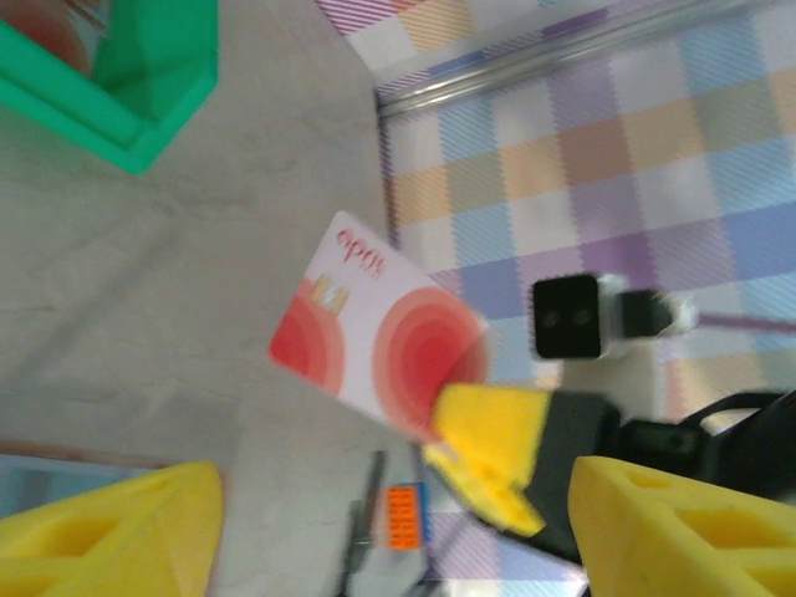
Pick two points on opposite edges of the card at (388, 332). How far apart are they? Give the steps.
True size ≈ 5.3 cm
Opposite edges: (347, 405), (423, 273)
Size in the image = √((423 − 347)² + (405 − 273)²) = 152 px
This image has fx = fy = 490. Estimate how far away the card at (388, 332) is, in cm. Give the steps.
Distance = focal length × true size ÷ size in the image = 490 × 5.3 ÷ 152 = 17.1 cm
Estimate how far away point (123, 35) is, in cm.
27.8
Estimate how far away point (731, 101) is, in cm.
64.3
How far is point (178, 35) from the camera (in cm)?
26.7
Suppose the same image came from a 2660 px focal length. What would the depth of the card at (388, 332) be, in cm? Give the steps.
Distance = focal length × true size ÷ size in the image = 2660 × 5.3 ÷ 152 = 92.8 cm
